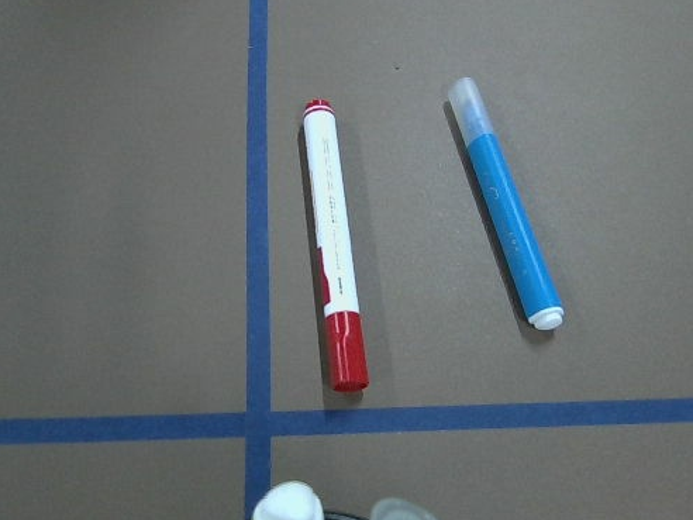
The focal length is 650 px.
1. Who's farther from the camera here, the spot at pixel (195, 51) or the blue pen at (507, 224)?
the spot at pixel (195, 51)
2. Which object, the spot at pixel (219, 492) or the spot at pixel (634, 161), has more distance to the camera?
the spot at pixel (634, 161)
3. what is distance of the red-capped pen at (333, 255) to the camera
11.1 in
4. The spot at pixel (572, 285) is how far from the camera?
11.5 in
5. farther from camera: the spot at pixel (417, 85) than the spot at pixel (461, 288)? Answer yes or no.
yes
6. How far into the scene is the spot at pixel (337, 444), counting from the camera?
10.2 in
